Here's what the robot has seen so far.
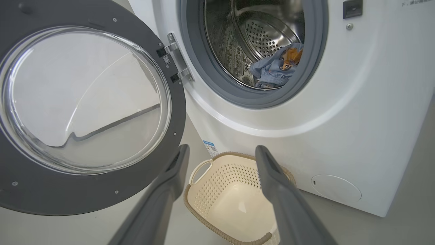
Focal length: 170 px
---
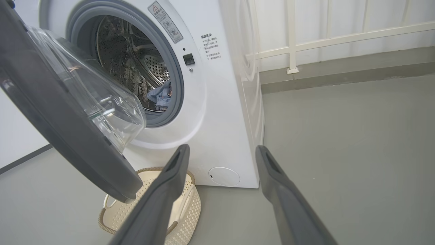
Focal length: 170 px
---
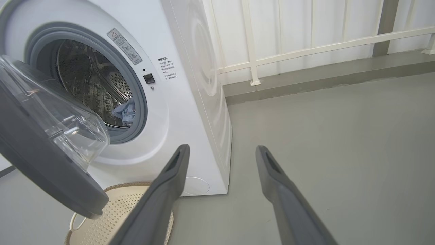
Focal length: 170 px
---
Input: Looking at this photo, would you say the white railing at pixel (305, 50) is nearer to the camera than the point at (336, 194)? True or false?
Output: false
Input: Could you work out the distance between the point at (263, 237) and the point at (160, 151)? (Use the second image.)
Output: 390 mm
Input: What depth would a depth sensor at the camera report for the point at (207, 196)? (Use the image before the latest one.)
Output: 587 mm
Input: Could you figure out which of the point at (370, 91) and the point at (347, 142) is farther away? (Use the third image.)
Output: the point at (370, 91)
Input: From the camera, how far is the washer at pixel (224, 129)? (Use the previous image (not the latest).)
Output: 422 mm
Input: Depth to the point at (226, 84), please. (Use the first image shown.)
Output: 454 mm
